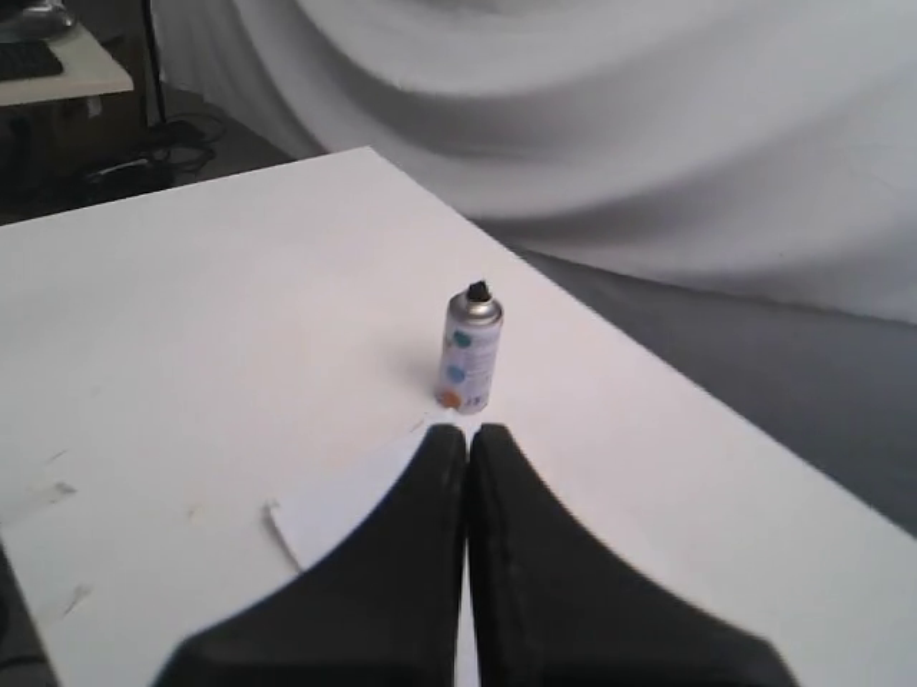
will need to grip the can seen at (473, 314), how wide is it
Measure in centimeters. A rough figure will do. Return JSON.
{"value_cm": 5}
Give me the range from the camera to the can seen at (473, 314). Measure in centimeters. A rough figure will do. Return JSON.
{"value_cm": 70}
